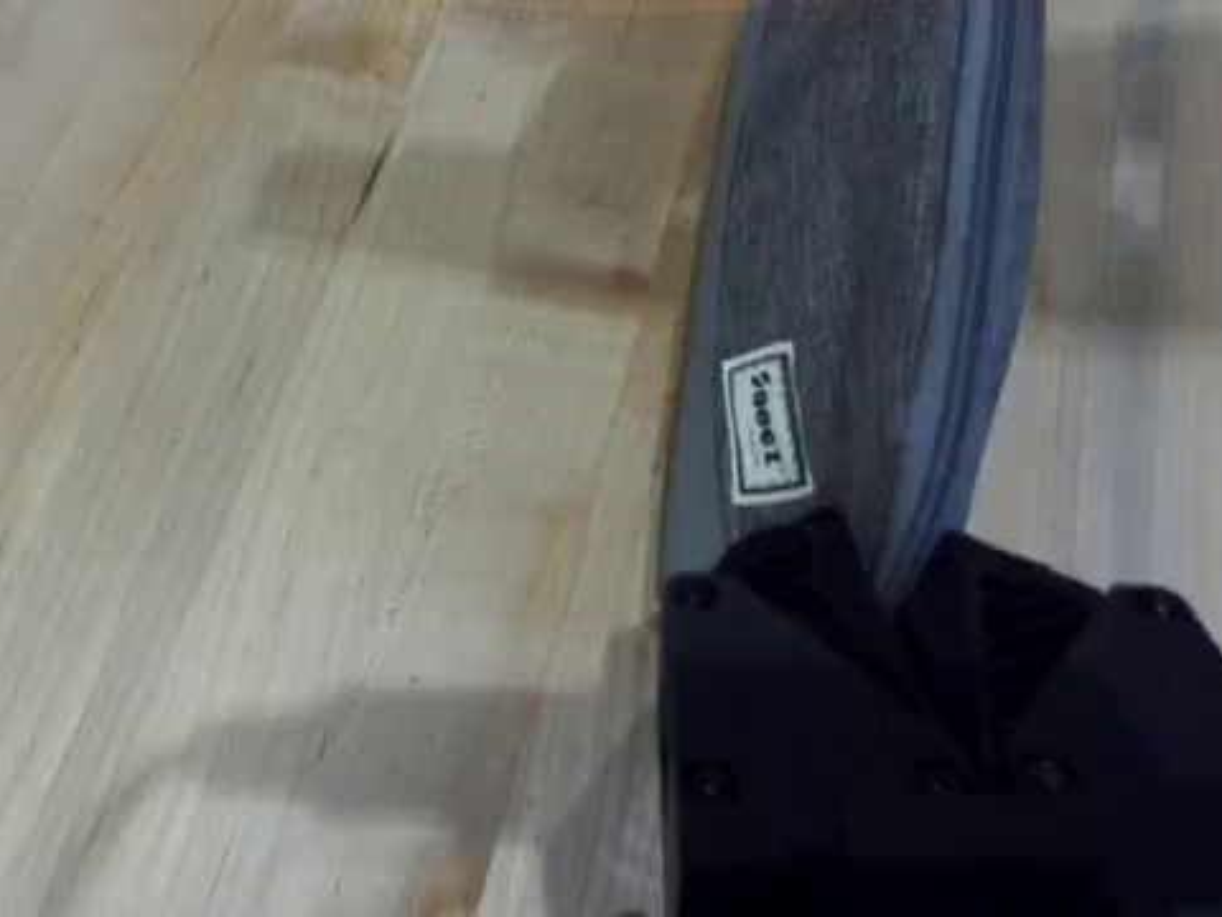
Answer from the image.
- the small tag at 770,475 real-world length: 3.6 cm
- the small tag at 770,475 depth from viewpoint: 21.2 cm
